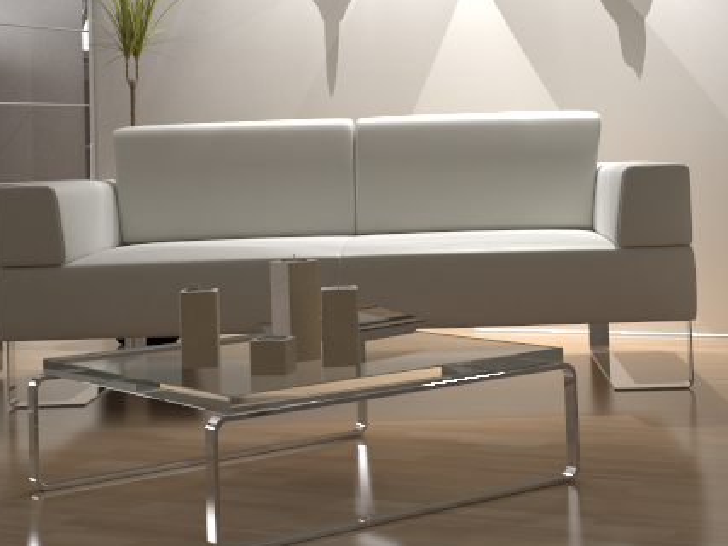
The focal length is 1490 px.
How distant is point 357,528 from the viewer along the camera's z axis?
257cm

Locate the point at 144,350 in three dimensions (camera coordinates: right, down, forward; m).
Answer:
(-0.44, 0.15, 3.04)

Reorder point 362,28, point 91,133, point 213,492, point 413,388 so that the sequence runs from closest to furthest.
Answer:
point 213,492, point 413,388, point 362,28, point 91,133

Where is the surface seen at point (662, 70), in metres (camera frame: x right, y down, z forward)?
(0.99, -0.67, 4.88)

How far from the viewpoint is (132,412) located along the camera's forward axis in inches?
152

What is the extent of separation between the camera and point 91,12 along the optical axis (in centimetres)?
599

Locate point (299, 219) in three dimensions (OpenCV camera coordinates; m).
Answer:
(-0.19, -0.16, 4.37)

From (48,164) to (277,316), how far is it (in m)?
3.59

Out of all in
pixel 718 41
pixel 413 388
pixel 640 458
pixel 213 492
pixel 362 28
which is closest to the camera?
pixel 213 492

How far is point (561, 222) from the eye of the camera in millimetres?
4323

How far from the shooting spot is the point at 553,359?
9.27 feet

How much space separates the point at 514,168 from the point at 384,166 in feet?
1.24

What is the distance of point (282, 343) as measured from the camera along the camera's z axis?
8.54 ft

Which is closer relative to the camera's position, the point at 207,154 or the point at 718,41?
the point at 207,154

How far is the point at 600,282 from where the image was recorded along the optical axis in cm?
373

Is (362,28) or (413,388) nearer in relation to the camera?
(413,388)

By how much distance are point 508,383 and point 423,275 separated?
0.50 m

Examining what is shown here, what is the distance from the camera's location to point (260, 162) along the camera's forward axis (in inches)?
173

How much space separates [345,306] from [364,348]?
26 centimetres

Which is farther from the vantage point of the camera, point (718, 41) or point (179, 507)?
point (718, 41)

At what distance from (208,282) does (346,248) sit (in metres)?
0.36

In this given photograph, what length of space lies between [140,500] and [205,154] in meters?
1.75

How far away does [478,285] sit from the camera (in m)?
3.75
